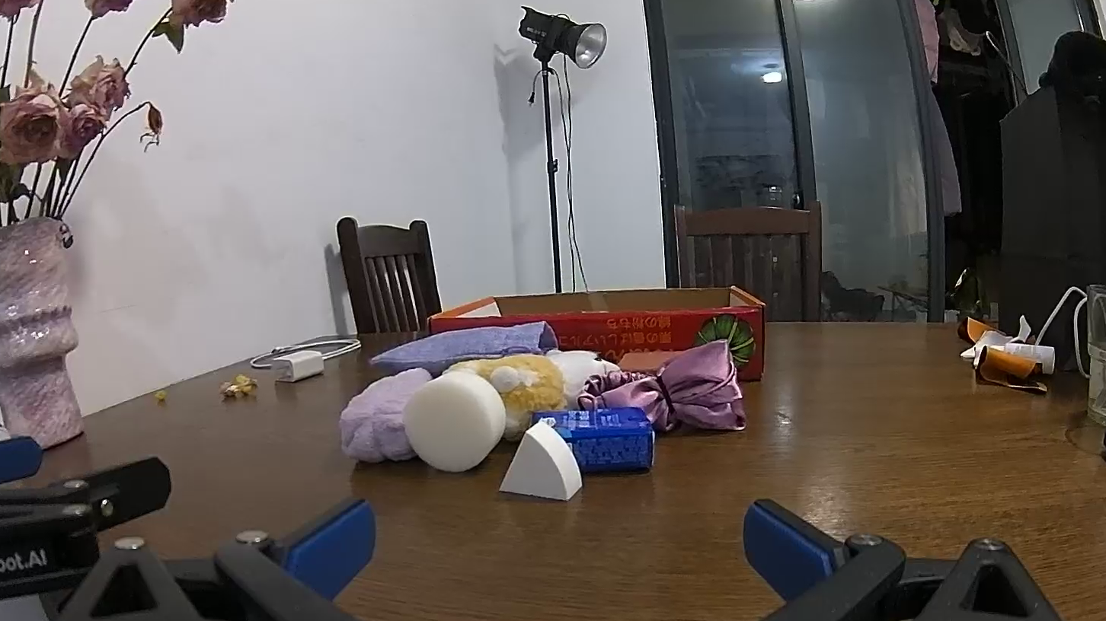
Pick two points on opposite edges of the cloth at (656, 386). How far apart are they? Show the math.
True span ≈ 10.8 cm
Endpoints: (584, 389), (739, 384)
Span in the image = √((739 - 584)² + (389 - 384)²) = 155 px
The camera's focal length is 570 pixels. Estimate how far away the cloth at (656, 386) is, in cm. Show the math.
Depth = focal length × true span / span in the image = 570 × 10.8 / 155 = 39.7 cm
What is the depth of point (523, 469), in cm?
30.5
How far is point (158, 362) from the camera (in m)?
0.673
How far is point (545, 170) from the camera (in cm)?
214.6
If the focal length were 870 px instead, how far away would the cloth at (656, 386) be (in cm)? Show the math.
Depth = focal length × true span / span in the image = 870 × 10.8 / 155 = 60.6 cm
